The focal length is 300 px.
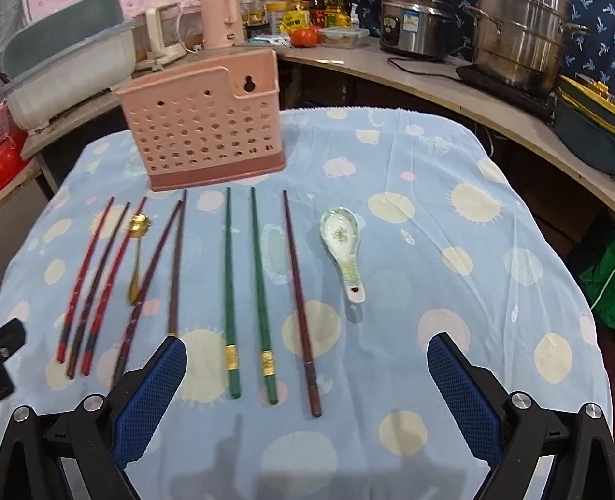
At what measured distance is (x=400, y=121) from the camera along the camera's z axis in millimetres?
433

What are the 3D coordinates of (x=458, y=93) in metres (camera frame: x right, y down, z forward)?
(0.349, -0.365, 0.563)

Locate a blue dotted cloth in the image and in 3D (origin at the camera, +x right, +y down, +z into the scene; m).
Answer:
[451,270], at (0.132, 0.018, 0.254)

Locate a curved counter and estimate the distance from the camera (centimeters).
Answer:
[475,91], 60.0 centimeters

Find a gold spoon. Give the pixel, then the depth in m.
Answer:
(138, 250), 0.287 m

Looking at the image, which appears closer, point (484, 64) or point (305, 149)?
point (305, 149)

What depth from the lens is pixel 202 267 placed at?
268 mm

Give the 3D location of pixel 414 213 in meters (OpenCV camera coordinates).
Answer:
(0.114, -0.039, 0.305)

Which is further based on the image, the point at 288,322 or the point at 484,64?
the point at 484,64

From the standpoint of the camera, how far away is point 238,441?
0.547 feet

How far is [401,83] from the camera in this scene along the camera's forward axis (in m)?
0.58

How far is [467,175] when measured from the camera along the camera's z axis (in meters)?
0.34

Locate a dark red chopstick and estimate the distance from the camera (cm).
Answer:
(301, 304), 23.9 cm

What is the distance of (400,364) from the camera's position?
200 millimetres

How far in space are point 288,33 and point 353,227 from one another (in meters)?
0.99

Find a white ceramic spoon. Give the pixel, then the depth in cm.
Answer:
(345,246), 27.7 cm

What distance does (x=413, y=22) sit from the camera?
692 mm

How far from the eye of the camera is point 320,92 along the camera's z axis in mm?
928

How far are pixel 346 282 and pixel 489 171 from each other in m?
0.28

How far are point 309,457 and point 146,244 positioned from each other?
0.856 feet

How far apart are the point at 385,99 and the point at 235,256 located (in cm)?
67.5

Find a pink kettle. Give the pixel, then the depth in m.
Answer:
[221,16], 0.746 m
